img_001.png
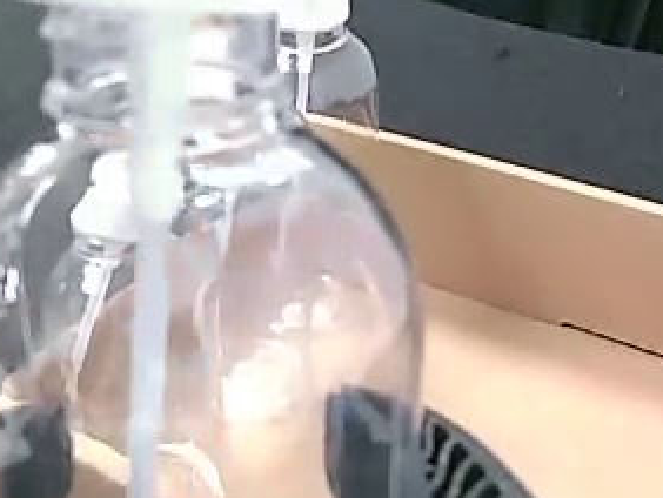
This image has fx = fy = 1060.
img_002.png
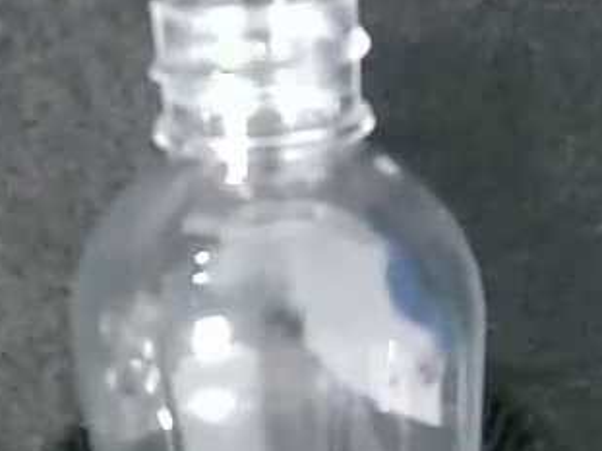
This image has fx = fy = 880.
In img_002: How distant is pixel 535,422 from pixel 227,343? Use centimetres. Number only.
4.1

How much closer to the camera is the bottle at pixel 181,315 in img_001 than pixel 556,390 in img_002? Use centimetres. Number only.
2.9

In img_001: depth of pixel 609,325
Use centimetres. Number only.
32.9

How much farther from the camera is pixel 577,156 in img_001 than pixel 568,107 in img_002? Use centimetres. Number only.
27.9

